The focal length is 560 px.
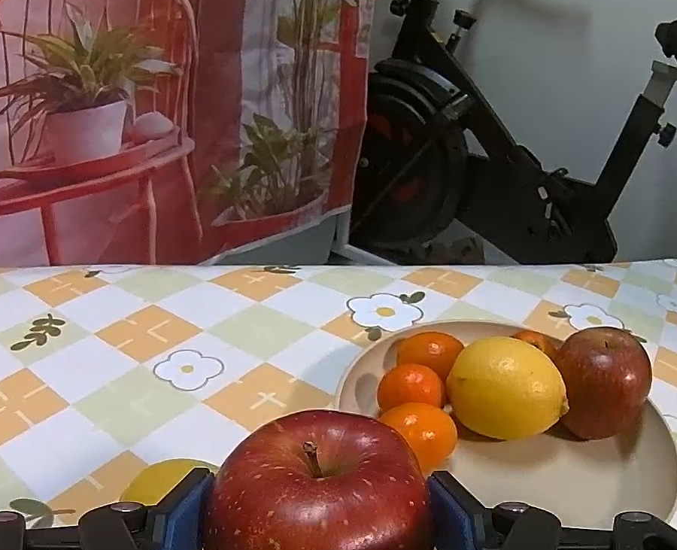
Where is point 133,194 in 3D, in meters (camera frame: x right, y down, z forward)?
(-0.337, -0.140, 0.887)

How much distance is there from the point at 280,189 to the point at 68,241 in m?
0.496

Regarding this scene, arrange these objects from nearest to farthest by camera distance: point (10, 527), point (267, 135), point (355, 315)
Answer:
point (10, 527)
point (355, 315)
point (267, 135)

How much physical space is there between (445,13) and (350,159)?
1.437ft

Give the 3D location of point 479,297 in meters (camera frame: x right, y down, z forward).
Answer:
(0.117, 0.017, 0.459)

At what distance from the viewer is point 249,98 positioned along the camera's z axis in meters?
1.028

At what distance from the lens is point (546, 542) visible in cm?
8.5

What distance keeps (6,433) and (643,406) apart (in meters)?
0.377

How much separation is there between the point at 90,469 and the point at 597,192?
1.149m

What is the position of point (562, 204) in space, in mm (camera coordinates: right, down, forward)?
(503, -169, 1198)

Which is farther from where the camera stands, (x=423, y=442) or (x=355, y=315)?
(x=355, y=315)

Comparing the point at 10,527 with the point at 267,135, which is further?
the point at 267,135

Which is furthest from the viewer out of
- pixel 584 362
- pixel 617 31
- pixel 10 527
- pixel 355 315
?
pixel 617 31

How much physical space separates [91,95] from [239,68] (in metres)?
0.309

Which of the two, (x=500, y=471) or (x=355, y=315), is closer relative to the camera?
(x=500, y=471)

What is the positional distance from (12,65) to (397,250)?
107.6cm

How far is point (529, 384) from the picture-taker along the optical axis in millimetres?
272

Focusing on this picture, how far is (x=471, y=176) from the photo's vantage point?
134.7 centimetres

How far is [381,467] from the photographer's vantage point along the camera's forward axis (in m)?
0.124

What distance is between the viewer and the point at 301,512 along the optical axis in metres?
0.110

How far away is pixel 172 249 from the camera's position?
1.000 meters

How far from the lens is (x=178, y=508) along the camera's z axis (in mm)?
108

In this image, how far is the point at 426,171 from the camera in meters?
1.371
